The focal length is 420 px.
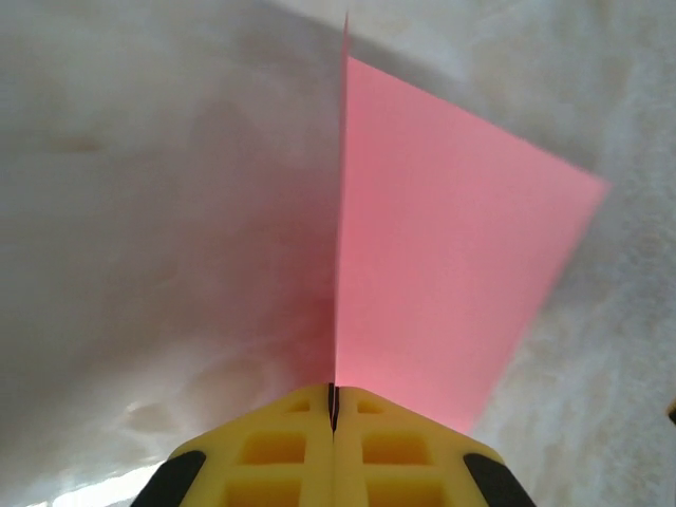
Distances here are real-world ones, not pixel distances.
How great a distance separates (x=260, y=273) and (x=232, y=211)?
0.79 inches

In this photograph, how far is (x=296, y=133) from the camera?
0.129 meters

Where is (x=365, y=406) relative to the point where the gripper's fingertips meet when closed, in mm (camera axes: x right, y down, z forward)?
(6, -5, -12)

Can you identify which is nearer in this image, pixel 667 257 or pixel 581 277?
pixel 581 277

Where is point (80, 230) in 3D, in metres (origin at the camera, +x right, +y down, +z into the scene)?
(-0.058, -0.006, 0.095)

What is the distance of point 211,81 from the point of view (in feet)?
0.365

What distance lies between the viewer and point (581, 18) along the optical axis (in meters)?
0.245

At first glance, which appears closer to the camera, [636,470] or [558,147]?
[558,147]

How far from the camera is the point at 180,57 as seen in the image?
106 millimetres

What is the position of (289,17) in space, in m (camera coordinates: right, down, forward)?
(-0.012, -0.072, 0.124)

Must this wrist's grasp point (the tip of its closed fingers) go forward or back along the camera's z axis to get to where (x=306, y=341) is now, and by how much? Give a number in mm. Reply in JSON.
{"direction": "forward", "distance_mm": 44}

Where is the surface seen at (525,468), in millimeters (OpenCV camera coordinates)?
(115, 125, 243)

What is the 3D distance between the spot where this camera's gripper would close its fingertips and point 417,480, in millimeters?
37

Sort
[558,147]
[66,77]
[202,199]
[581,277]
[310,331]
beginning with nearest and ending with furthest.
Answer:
[66,77], [202,199], [310,331], [558,147], [581,277]

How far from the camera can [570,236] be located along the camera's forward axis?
0.257 m

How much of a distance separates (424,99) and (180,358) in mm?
128

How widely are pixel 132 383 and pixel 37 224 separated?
44mm

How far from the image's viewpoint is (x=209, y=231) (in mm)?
114

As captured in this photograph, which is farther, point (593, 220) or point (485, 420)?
point (593, 220)

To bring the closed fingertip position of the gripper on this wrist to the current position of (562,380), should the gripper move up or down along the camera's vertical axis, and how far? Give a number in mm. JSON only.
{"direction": "down", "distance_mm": 46}

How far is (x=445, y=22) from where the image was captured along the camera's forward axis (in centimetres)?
16.9

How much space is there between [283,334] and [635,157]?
331mm

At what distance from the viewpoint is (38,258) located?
90 mm

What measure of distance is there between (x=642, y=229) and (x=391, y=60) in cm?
31.1

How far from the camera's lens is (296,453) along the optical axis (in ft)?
0.239

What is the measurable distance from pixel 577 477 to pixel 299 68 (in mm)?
332

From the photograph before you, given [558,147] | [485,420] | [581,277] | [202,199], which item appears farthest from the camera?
[581,277]
